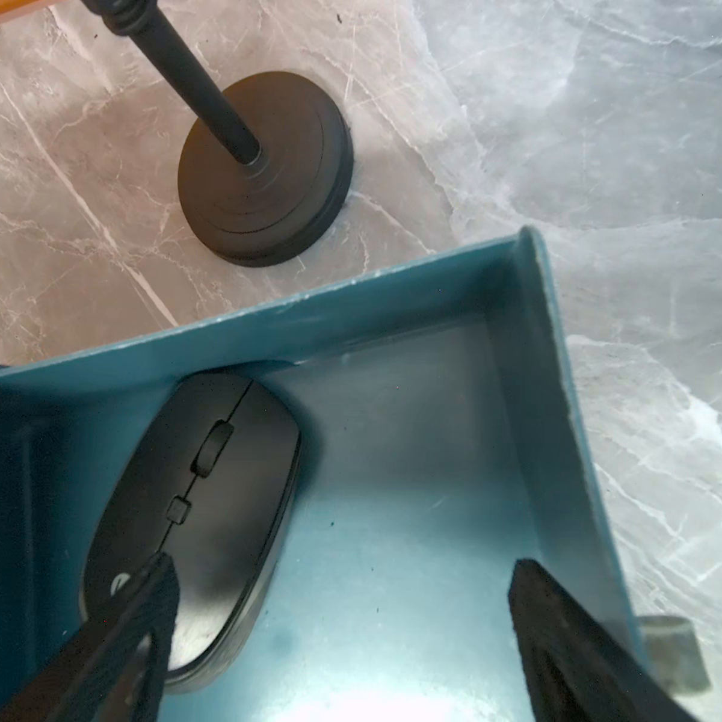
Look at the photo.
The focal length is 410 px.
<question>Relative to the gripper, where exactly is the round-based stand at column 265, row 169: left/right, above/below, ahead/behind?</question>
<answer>55 millimetres left, 71 millimetres up and 196 millimetres forward in the hand's frame.</answer>
